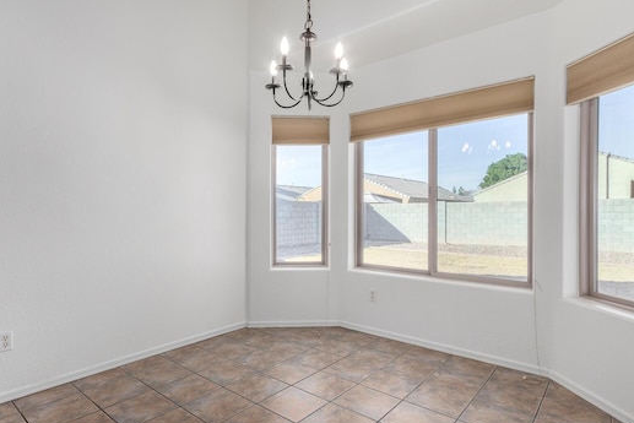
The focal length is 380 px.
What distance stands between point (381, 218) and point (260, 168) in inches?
54.6

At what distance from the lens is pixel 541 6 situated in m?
2.90

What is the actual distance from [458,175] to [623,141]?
1.19m

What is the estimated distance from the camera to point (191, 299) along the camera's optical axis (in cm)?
346

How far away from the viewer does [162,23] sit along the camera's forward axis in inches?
127

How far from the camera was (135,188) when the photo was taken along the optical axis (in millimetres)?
3016

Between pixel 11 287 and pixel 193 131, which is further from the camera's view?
pixel 193 131

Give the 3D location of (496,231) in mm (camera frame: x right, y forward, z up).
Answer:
(1521, 3330, -172)

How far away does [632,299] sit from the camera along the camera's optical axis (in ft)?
8.09

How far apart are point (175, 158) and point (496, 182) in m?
2.80

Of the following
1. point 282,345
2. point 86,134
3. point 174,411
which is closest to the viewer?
point 174,411

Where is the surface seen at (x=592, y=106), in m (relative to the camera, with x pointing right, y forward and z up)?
(1.91, 2.78, 0.73)

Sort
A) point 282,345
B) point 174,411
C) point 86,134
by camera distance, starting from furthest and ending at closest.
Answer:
point 282,345 > point 86,134 > point 174,411

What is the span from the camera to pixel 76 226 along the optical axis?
2.66 metres

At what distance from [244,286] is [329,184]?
4.68 ft

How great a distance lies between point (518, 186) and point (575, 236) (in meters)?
0.58

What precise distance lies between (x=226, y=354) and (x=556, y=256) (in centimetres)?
271

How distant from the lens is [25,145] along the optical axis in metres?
2.39

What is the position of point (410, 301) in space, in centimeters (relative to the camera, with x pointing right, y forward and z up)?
(87, 360, -85)

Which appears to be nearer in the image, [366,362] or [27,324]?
[27,324]

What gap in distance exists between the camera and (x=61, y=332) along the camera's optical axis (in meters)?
2.57

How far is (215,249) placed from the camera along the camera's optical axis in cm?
368

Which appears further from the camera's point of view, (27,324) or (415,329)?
(415,329)
